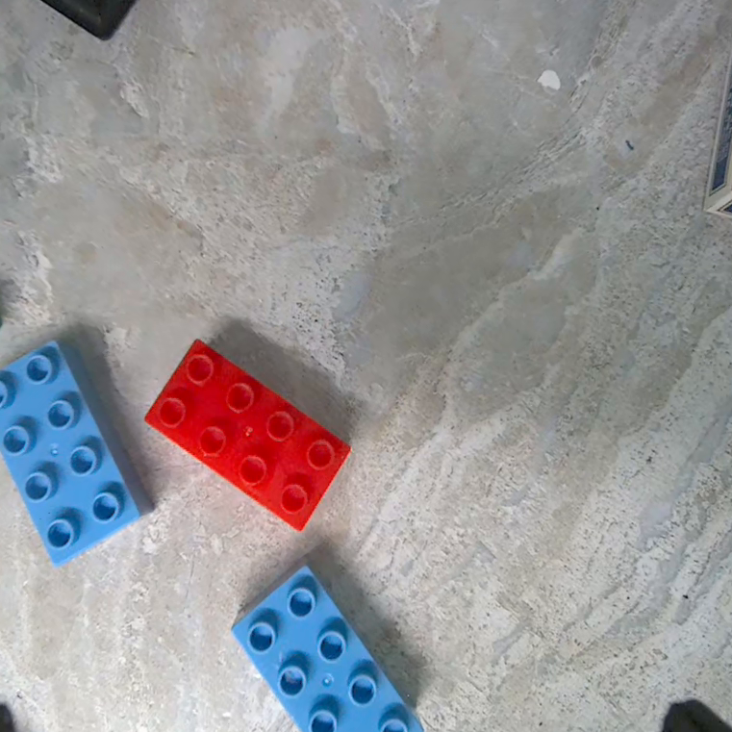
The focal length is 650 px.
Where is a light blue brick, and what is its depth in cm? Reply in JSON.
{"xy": [353, 718], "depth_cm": 20.5}
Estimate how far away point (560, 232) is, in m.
0.247
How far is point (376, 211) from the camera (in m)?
0.246
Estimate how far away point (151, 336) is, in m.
0.236
